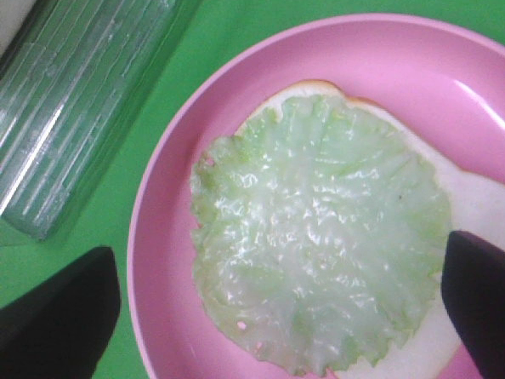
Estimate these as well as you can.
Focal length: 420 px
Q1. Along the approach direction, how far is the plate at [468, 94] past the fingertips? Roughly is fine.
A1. 4in more.

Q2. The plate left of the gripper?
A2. nope

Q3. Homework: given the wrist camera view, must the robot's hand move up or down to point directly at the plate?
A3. Shift up, then it points at the plate.

